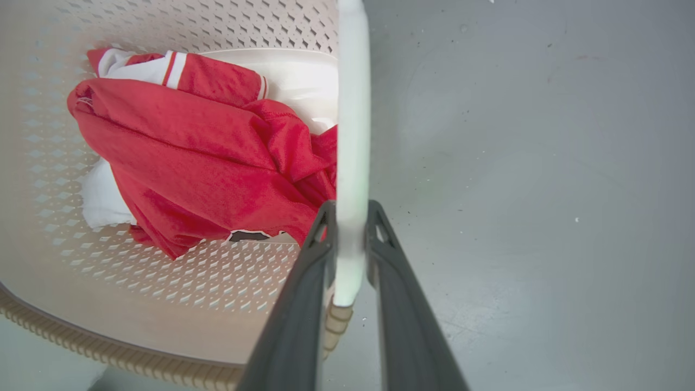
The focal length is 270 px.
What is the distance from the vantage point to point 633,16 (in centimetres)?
20.0

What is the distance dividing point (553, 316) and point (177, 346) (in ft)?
1.017

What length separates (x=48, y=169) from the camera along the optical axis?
0.226 meters

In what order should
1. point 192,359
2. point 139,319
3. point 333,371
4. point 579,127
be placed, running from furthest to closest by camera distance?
point 333,371
point 579,127
point 139,319
point 192,359

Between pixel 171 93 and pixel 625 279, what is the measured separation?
415mm

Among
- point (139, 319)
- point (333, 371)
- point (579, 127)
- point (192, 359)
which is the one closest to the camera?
point (192, 359)

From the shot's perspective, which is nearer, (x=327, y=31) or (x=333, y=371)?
(x=327, y=31)

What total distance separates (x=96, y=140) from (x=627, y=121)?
42.1 cm

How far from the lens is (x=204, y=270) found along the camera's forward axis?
0.234 meters

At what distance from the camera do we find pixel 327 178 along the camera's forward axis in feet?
0.801

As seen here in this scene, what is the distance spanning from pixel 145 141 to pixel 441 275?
0.924ft

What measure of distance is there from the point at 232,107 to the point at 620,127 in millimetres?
324

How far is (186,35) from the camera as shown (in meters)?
0.238

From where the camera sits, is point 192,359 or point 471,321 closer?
point 192,359

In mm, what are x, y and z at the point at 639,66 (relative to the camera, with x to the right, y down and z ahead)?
(241, -101, 205)

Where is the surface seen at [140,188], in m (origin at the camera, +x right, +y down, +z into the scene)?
(-0.164, -0.002, 0.213)

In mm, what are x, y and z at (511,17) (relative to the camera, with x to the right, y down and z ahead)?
(140, -146, 220)

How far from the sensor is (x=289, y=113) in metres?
0.239

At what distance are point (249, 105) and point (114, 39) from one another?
0.466ft

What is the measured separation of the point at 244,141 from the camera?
0.723 ft

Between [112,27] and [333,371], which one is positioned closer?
[112,27]

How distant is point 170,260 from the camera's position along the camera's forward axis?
0.794ft

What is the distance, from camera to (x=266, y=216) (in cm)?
22.7
